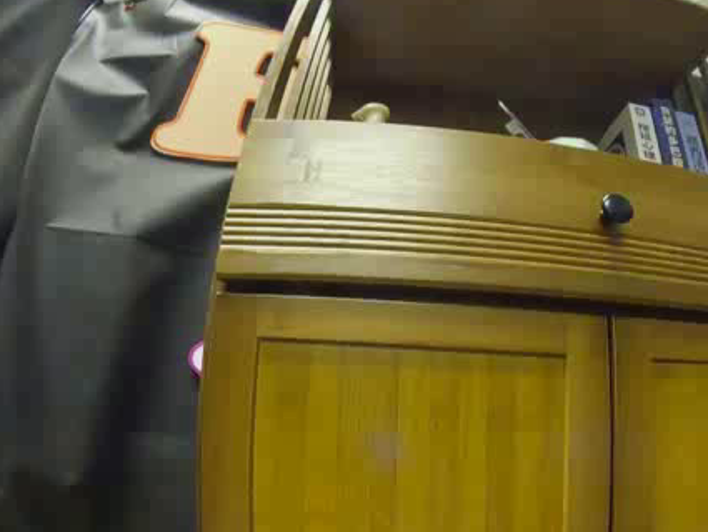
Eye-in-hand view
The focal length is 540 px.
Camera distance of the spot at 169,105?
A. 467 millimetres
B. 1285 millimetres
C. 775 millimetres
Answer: C.
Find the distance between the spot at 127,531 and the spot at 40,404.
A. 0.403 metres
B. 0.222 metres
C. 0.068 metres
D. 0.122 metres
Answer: B.
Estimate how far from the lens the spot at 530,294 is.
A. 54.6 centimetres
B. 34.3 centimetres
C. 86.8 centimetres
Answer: B.
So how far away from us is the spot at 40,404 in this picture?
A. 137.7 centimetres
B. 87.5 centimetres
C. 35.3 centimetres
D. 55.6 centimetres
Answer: D.
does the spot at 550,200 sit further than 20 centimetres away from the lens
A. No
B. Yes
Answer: B.
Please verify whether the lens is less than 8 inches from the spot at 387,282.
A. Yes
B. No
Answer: B.
